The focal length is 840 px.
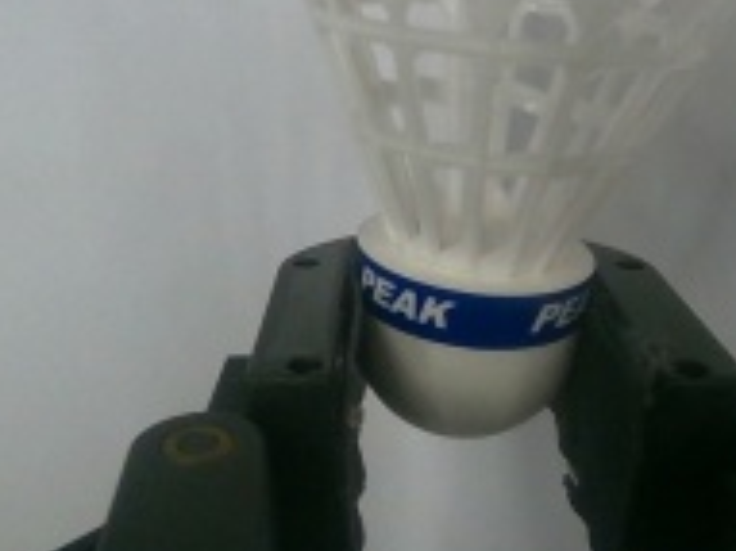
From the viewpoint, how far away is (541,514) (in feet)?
0.560

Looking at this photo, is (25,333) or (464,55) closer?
(464,55)

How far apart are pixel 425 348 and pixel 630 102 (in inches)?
1.06

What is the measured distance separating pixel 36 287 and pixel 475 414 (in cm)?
11.8

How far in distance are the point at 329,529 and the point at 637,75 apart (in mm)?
44

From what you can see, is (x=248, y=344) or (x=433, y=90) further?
(x=248, y=344)

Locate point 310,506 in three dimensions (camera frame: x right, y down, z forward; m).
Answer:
(-0.005, 0.019, 0.070)

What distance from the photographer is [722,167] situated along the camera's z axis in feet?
0.520

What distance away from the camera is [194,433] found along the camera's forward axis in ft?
0.219

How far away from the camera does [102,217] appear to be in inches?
6.49

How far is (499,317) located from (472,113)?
19 millimetres

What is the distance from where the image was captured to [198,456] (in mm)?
64

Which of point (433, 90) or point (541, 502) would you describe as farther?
point (541, 502)

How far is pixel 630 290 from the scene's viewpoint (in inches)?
3.27

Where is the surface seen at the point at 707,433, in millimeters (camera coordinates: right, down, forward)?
(28, 13, 69)

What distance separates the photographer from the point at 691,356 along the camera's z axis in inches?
2.81

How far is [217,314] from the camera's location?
167 millimetres

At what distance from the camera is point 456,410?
77 mm

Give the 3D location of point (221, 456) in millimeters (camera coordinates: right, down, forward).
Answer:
(-11, 14, 64)

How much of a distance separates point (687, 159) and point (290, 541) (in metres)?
0.120
